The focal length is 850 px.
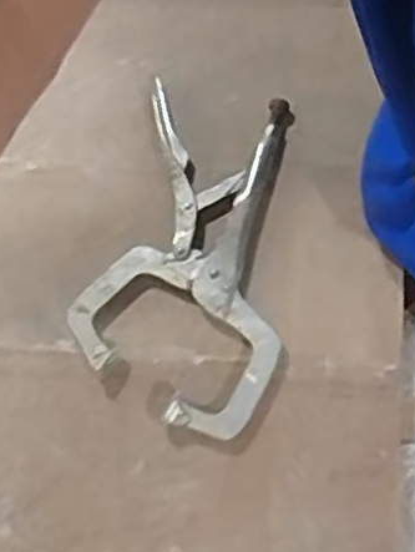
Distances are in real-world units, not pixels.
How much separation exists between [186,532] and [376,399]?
0.576 feet

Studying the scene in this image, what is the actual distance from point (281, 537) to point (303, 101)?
0.36m

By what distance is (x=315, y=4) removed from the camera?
744 millimetres

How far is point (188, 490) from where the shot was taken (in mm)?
677

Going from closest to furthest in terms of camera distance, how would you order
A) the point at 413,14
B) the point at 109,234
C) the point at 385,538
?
1. the point at 413,14
2. the point at 385,538
3. the point at 109,234

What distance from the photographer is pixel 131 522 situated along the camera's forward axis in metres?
0.68

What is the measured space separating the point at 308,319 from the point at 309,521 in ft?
0.50

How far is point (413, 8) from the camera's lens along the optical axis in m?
0.33

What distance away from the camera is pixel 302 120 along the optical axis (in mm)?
730

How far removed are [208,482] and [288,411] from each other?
8.1 cm

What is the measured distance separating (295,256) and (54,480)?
0.26m

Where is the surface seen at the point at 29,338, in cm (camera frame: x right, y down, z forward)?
(-14.6, 5.0, 72.9)

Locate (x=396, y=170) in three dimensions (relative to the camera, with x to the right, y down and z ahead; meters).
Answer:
(0.134, -0.074, 0.589)

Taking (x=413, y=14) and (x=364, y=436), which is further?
(x=364, y=436)

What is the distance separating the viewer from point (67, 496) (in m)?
0.69

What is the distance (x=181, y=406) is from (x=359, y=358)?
145mm

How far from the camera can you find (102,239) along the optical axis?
2.410 feet

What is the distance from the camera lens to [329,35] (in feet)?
2.43

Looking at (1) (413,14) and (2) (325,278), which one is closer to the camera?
(1) (413,14)

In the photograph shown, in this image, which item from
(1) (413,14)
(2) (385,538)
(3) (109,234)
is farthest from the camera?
(3) (109,234)

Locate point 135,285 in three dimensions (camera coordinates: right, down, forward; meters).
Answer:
(-0.059, 0.007, 0.712)

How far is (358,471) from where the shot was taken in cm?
66.8

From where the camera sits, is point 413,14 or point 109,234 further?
point 109,234
